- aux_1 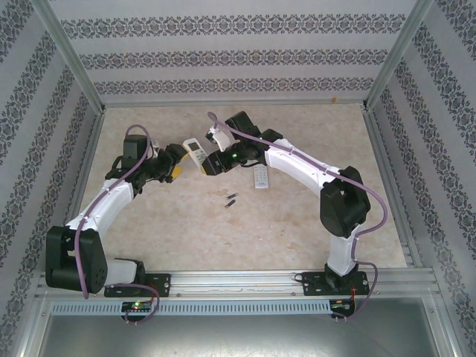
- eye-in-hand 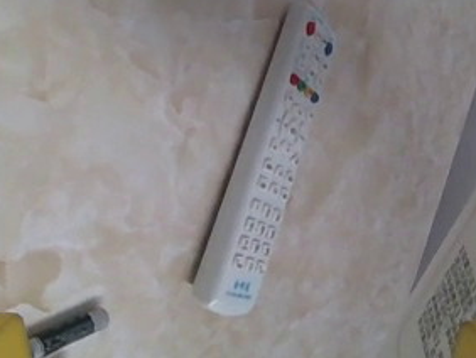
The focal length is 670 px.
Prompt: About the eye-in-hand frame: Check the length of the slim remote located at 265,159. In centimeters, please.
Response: 18.3 centimeters, roughly.

